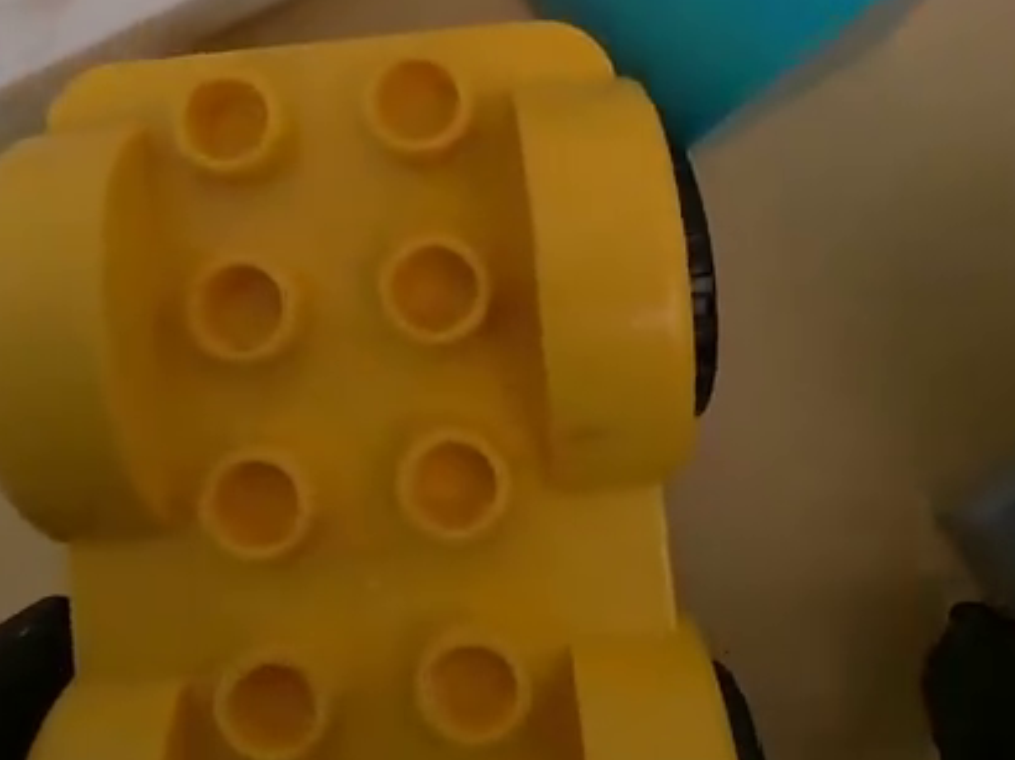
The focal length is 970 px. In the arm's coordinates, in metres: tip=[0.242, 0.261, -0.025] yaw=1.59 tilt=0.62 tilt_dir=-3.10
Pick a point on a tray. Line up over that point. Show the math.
Tray: pixel (855, 298)
Spot straight below the gripper: (509, 657)
Error right in the image ≈ 0.038 m
Error up in the image ≈ 0.036 m
Image right, in the arm's axes = (cos(yaw), sin(yaw)) = (cos(1.59), sin(1.59)) = (-0.019, 1.000)
Image up, in the arm's axes = (-sin(yaw), cos(yaw)) = (-1.000, -0.019)
Move = error right × image right + error up × image up = 0.038 × (-0.019, 1.000) + 0.036 × (-1.000, -0.019) = (-0.037, 0.037) m
Target = tip + move = (0.242, 0.261) + (-0.037, 0.037) = (0.205, 0.298) m
Distance to move = √((-0.037)² + 0.037²) = 0.052 m
Lined up to begin with (within 0.02 m)? 0.052 ≥ 0.02, so no
